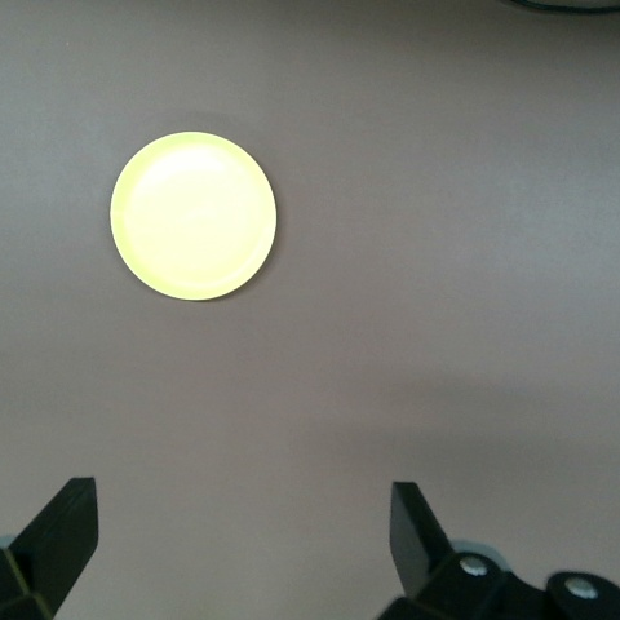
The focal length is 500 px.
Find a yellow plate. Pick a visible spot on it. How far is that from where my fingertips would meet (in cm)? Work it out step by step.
Where the fingertips would meet: at (249, 494), depth ≈ 16.4 cm
Yellow plate: at (194, 206), depth ≈ 57.1 cm
Ahead = object depth - fingertip depth = 57.1 - 16.4 = 40.7 cm
Right of the fingertips ≈ -9.0 cm
Down from the fingertips ≈ -18.1 cm
Total distance = √(ahead² + right² + down²) = √(40.7² + (-9.0)² + (-18.1)²) = 45.4 cm
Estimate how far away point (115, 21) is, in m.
0.55
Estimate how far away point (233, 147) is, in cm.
55.8
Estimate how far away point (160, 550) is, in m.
0.62
